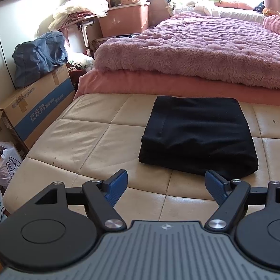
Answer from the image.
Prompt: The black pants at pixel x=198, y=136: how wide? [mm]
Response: 233 millimetres or so.

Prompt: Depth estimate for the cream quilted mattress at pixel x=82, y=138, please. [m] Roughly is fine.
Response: The cream quilted mattress at pixel x=82, y=138 sits about 0.42 metres away.

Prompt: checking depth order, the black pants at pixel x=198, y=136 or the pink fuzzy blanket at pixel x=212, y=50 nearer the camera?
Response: The black pants, it seems.

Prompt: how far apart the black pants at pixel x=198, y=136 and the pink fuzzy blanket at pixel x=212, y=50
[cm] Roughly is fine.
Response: About 35 centimetres.

